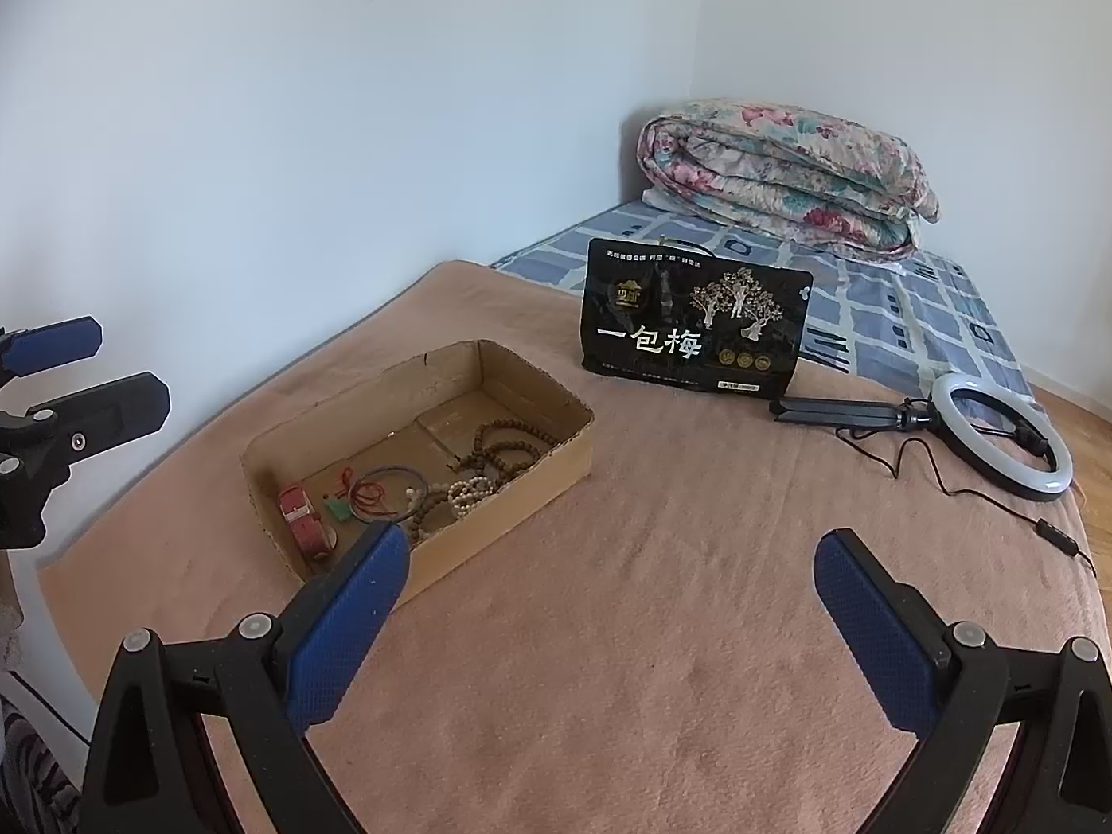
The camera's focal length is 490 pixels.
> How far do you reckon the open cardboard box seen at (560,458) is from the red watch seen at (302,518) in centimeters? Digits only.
19.7
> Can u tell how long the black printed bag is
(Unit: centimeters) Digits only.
23.9
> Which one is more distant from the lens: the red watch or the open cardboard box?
open cardboard box
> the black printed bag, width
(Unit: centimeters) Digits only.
15.2
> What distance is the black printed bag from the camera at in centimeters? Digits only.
51.2
